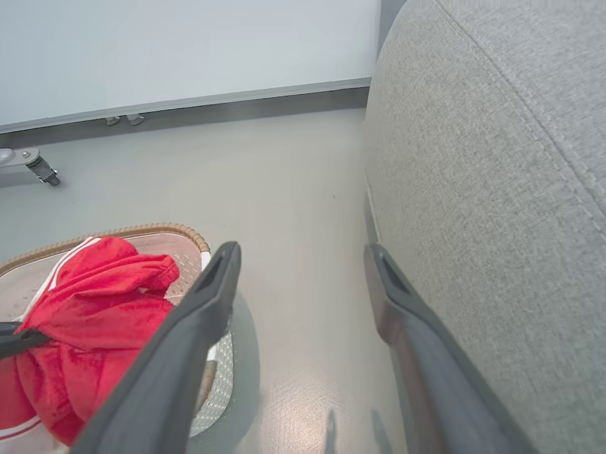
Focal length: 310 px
(1) what depth is the basket at [139, 228] at
Roughly is fine.
Solution: The depth is 36 cm.
(2) Estimate, in the real 3D scene, the distance from the basket at [139, 228] to the jersey at [101, 296]. Roughly is fine.
Solution: Roughly 11 cm.
(3) Quick one: depth of point [529, 339]? Roughly is fine.
Solution: Depth: 13 cm.
(4) Which is closest to the camera between the seat at [518, 190] and the wall baseboard at [171, 106]?
Solution: Looks like the seat.
